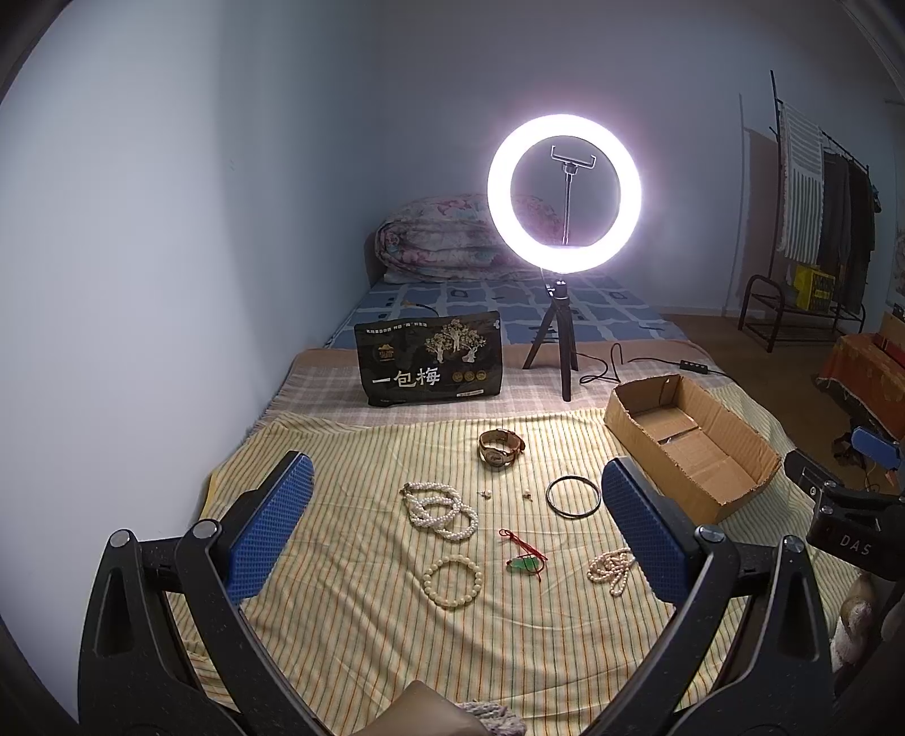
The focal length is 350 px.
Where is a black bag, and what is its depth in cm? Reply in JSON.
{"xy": [431, 359], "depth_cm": 57.2}
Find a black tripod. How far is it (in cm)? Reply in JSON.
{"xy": [560, 310], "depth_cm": 57.9}
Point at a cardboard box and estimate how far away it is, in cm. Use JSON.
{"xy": [702, 456], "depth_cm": 41.4}
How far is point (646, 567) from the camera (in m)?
0.07
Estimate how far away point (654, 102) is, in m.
1.30
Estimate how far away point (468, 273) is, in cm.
131.4
